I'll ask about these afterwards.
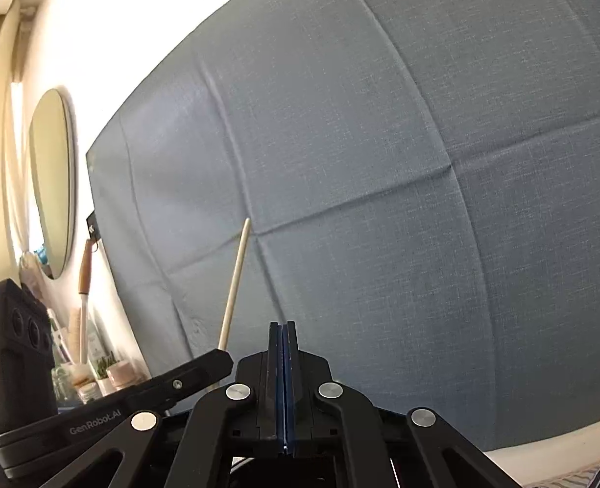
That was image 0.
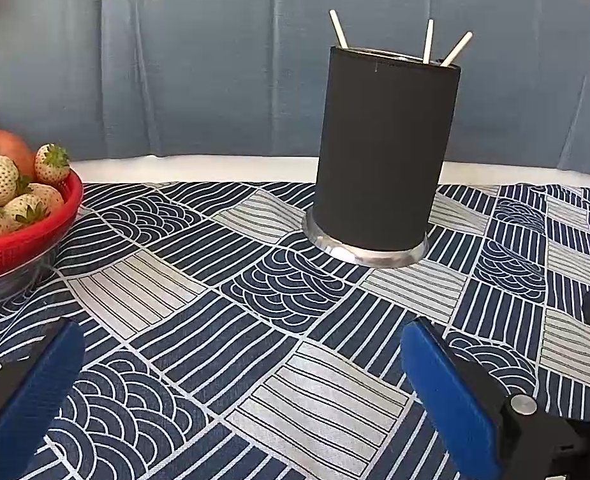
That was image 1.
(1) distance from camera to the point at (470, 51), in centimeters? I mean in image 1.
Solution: 45.7 cm
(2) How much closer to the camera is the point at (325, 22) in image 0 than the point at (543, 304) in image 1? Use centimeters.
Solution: 4.1 cm
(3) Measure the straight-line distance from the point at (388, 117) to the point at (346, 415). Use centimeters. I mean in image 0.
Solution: 23.6 cm
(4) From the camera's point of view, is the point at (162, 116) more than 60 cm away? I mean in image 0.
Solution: no
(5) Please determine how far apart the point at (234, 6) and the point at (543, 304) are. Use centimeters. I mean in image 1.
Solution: 42.9 cm
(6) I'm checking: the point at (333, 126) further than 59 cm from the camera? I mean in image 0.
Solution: no
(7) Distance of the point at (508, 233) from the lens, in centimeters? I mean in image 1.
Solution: 38.6 cm
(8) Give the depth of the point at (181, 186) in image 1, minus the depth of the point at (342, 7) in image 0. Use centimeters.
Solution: 16.5 cm
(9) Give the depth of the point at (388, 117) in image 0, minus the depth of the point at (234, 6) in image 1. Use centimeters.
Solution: -14.1 cm
